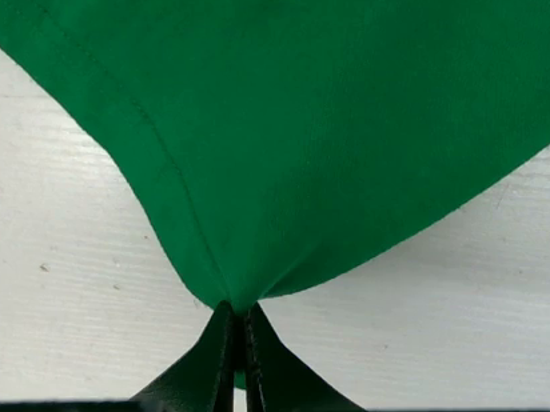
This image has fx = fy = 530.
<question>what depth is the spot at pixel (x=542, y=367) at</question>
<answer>About 18.0 cm from the camera.</answer>
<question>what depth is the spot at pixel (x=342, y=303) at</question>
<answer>About 18.6 cm from the camera.</answer>
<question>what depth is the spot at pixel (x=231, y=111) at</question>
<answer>About 14.9 cm from the camera.</answer>
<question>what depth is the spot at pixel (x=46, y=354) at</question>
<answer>About 22.7 cm from the camera.</answer>
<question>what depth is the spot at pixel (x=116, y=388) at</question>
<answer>About 22.7 cm from the camera.</answer>
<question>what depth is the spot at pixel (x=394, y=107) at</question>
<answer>About 14.1 cm from the camera.</answer>
